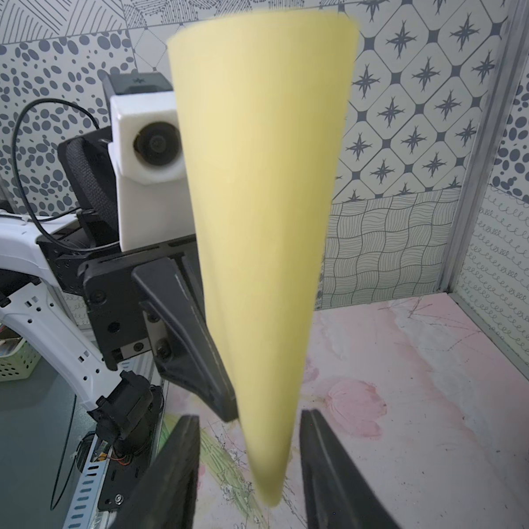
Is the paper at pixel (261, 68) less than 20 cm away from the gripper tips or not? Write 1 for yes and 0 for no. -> 1
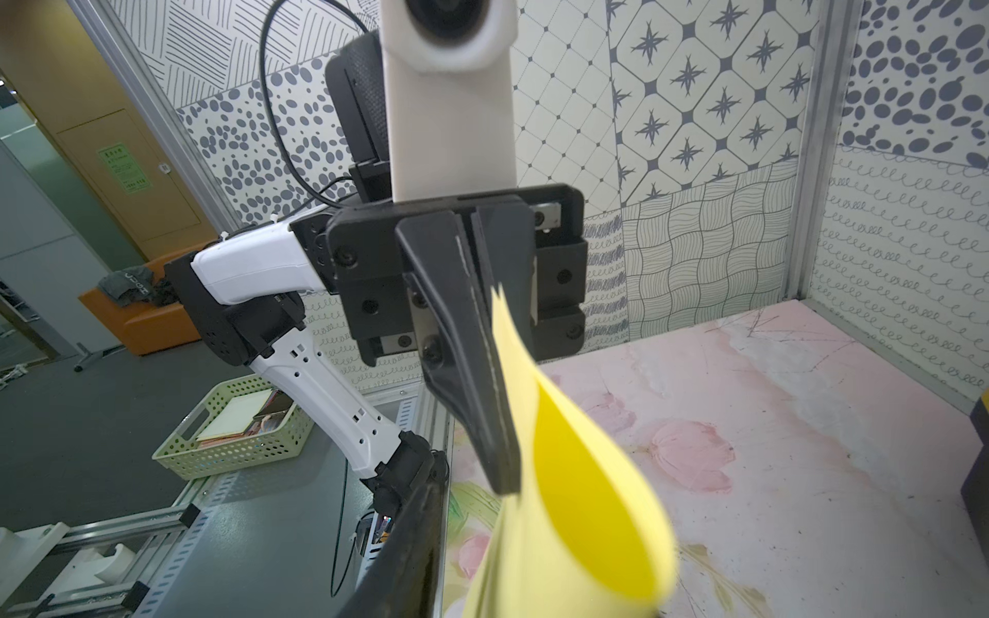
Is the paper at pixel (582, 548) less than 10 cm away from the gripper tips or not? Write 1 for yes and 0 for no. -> 1
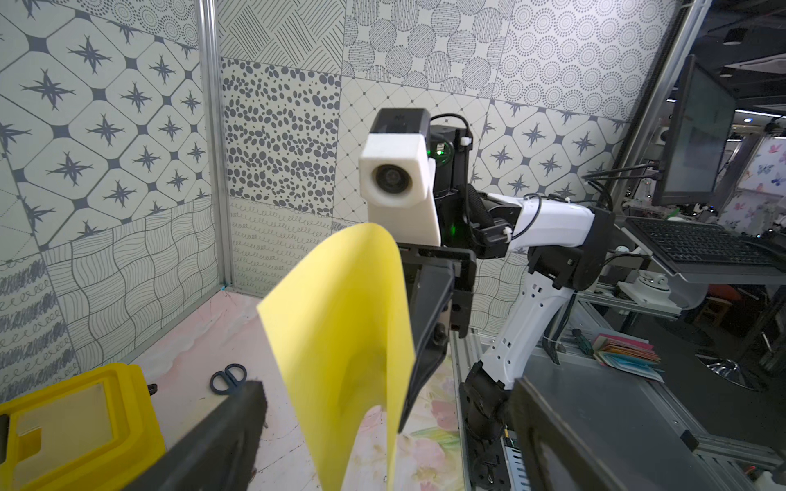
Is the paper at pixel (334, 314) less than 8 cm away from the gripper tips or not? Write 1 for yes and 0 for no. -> 1
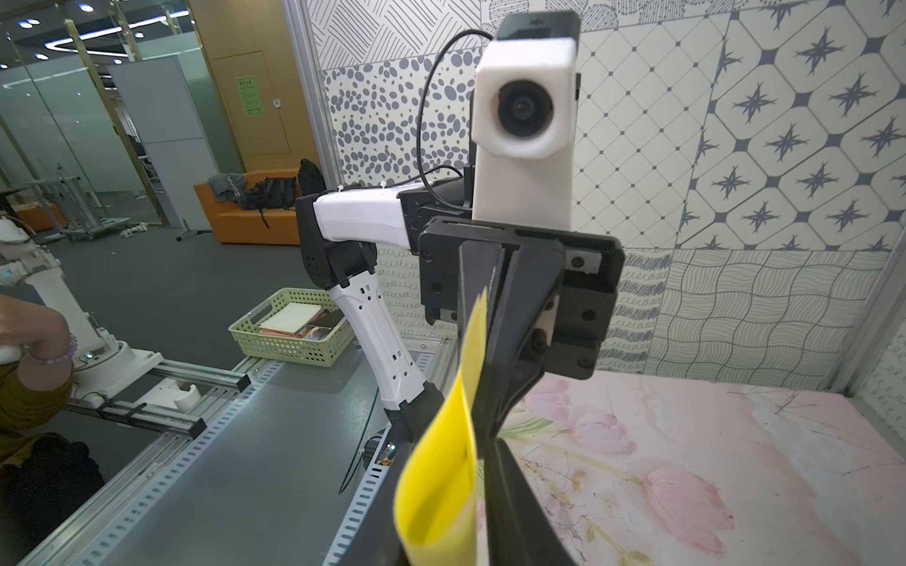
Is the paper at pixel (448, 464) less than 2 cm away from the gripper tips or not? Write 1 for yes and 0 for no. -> 0
